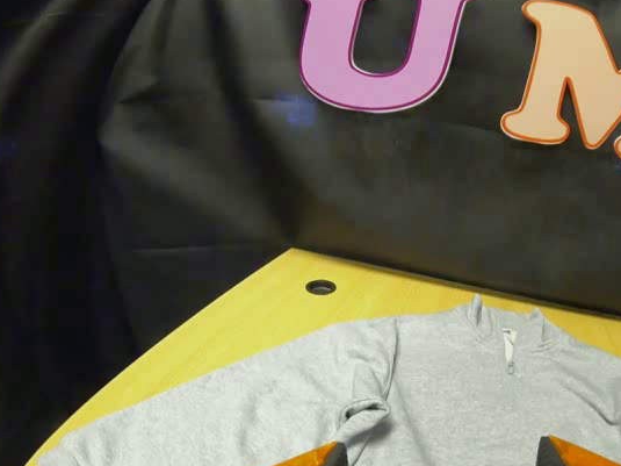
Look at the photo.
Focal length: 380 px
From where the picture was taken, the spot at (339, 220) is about 70.9 centimeters away.
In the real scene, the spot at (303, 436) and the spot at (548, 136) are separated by 56.3 centimeters, point to point.
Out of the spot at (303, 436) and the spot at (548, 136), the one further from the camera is the spot at (548, 136).
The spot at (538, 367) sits 38.7 centimeters from the camera.
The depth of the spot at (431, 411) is 34.6 centimeters.
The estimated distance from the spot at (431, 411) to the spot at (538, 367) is 17.5 centimeters.
